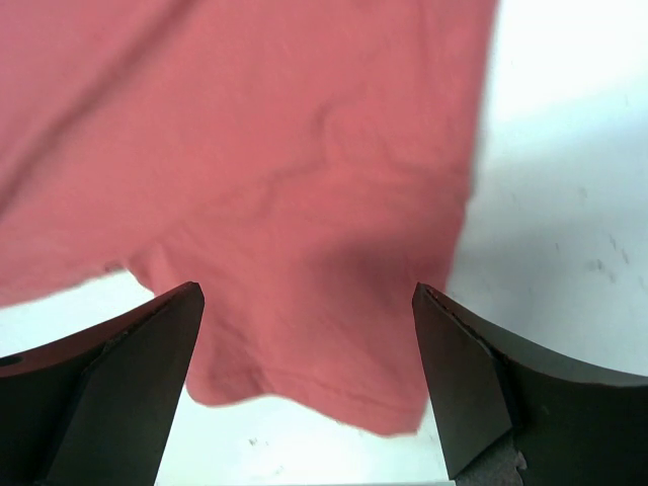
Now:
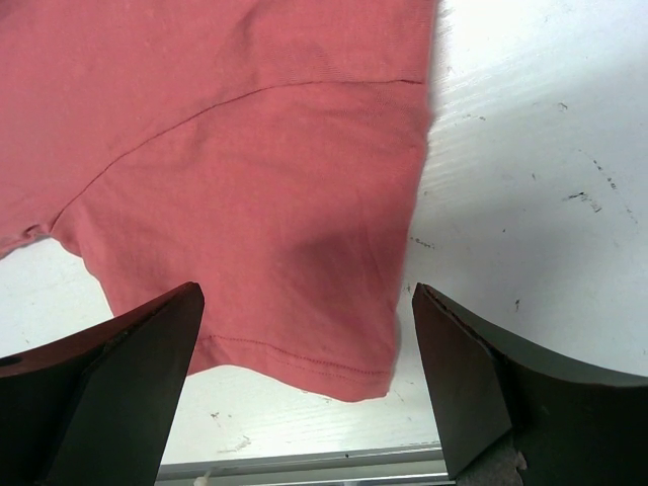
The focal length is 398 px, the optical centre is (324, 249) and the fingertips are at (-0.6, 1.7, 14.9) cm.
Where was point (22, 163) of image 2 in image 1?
[114, 209]
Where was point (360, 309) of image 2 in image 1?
[398, 352]
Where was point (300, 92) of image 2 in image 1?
[361, 169]
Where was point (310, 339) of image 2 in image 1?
[351, 376]
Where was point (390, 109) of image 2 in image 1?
[437, 187]
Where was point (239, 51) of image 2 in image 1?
[313, 134]
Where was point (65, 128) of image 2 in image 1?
[155, 183]
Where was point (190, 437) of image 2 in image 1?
[228, 462]
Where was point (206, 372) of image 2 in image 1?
[252, 401]
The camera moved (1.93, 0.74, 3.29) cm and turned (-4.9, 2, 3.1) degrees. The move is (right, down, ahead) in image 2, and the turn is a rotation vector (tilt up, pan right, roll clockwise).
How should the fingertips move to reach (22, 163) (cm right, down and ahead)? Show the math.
Same point in image 1: (114, 209)
Lens distortion: small
Without the rotation = (114, 209) rotated by (4.9, -2, -3.1) degrees = (91, 185)
Disparity in x = 91 - 22 = 69 px
Pixels from centre = 91 - 324 = -233 px
Depth = (focal length × move right - pixels from centre × move ahead) / disparity = (398 × 1.93 - (-233) × 3.29) / 69 = (768.14 - (-766.57)) / 69 = 1534.71 / 69 = 22.2 cm
Right of the camera ≈ -17.1 cm
Down from the camera ≈ -4.9 cm
From the fingertips = (right, down, depth) - fingertips = (-17.1, -4.9, 22.2) - (-0.6, 1.7, 14.9) = (-16.5, -6.6, 7.3) cm
Between the fingers? no
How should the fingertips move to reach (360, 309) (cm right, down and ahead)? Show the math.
Same point in image 1: (398, 352)
Lens distortion: small
Without the rotation = (398, 352) rotated by (4.9, -2, -3.1) degrees = (387, 312)
Disparity in x = 387 - 360 = 27 px
Pixels from centre = 387 - 324 = 63 px
Depth = (focal length × move right - pixels from centre × move ahead) / disparity = (398 × 1.93 - 63 × 3.29) / 27 = (768.14 - 207.27) / 27 = 560.87 / 27 = 20.8 cm
Right of the camera = (x - centre x) × depth / focal length = (360 - 324) × 20.8 / 398 = 1.9 cm
Down from the camera = (y - centre y) × depth / focal length = (309 - 249) × 20.8 / 398 = 3.1 cm
From the fingertips = (right, down, depth) - fingertips = (1.9, 3.1, 20.8) - (-0.6, 1.7, 14.9) = (2.5, 1.4, 5.9) cm
Between the fingers? no
